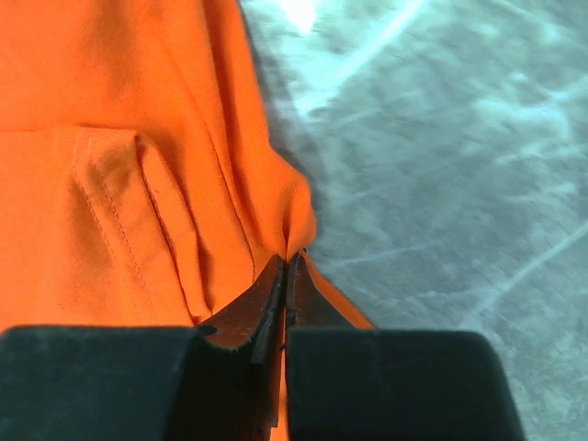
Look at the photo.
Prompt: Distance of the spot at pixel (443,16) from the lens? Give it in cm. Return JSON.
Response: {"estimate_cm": 11}

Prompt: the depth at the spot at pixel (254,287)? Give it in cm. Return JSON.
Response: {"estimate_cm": 11}

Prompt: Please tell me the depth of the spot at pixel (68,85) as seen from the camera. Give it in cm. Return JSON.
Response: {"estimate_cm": 13}

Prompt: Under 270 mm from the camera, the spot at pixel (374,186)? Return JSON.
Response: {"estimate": true}

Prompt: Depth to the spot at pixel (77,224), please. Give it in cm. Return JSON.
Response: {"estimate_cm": 15}

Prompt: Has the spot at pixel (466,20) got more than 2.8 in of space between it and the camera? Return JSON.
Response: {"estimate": true}

